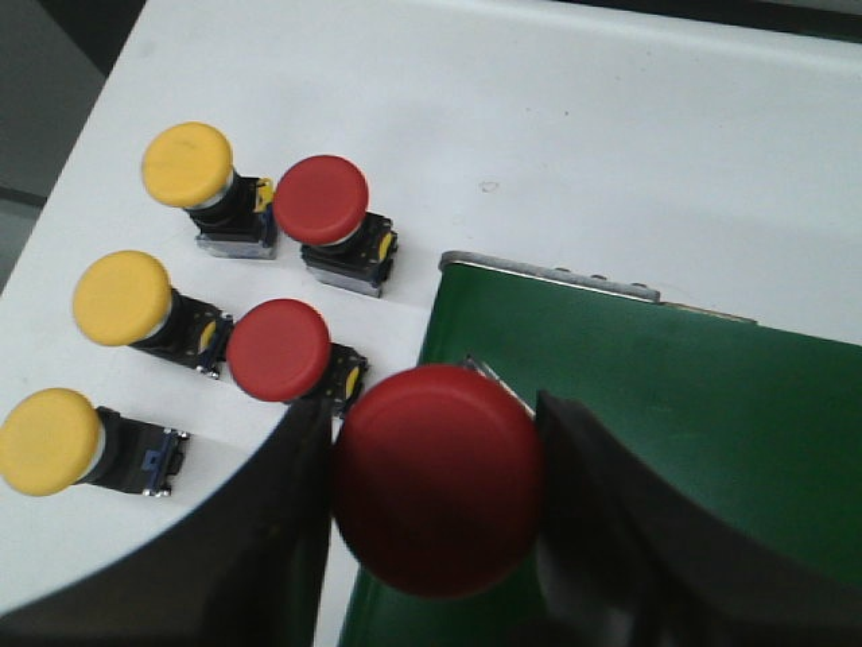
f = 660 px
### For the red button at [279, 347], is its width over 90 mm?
no

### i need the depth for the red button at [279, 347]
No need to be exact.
It's 24 cm away.

